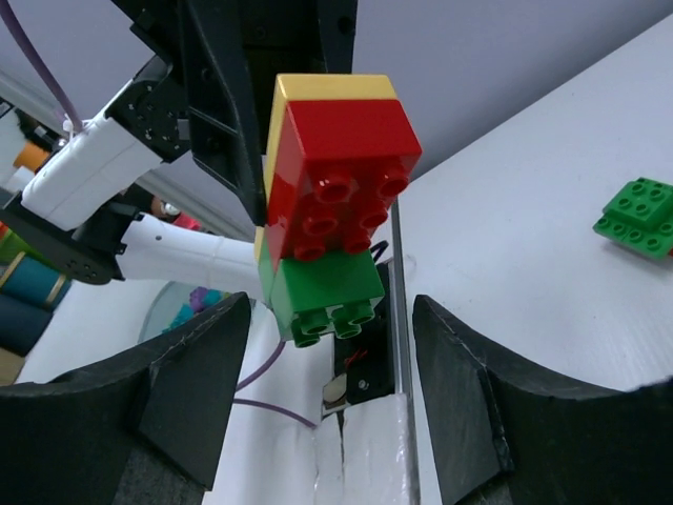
**Question:** I want to know how far the surface at (96, 355) is from the camera.
**Answer:** 51.4 inches.

**Question:** I want to know how far the surface at (568, 420) is from the camera.
**Answer:** 1.8 inches.

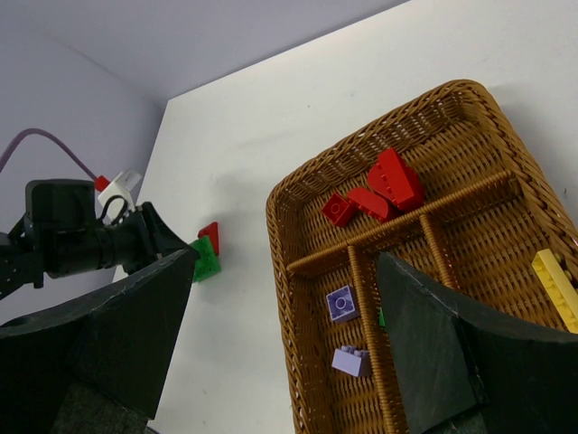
**Question:** I want to know how far the surface at (206, 208) is from the camera.
**Answer:** 26.4 inches.

**Question:** I want to know how far the surface at (240, 353) is from the camera.
**Answer:** 20.0 inches.

